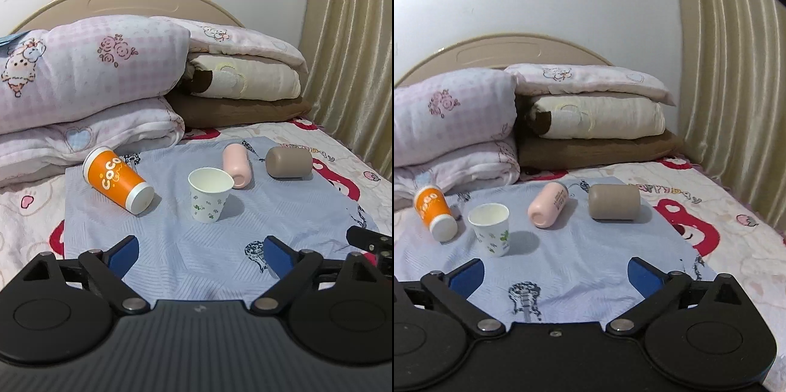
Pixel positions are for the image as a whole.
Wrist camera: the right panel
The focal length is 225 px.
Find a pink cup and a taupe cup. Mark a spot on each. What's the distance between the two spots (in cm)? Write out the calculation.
Pink cup: pixel (547, 204), depth ~ 45.0 cm
Taupe cup: pixel (614, 201), depth ~ 45.0 cm
Gap in the image plane ~ 13.6 cm
Depth gap = 45.0 - 45.0 = 0.0 cm
Distance = sqrt(gap in the image plane**2 + depth gap**2) = sqrt(13.6**2 + 0.0**2) = 13.6 cm
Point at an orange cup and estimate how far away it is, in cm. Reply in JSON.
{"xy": [434, 212], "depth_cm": 41.8}
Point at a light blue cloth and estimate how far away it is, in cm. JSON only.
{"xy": [577, 259], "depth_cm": 39.3}
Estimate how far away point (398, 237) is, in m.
0.465
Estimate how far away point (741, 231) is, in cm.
46.1
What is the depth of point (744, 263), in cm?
36.7
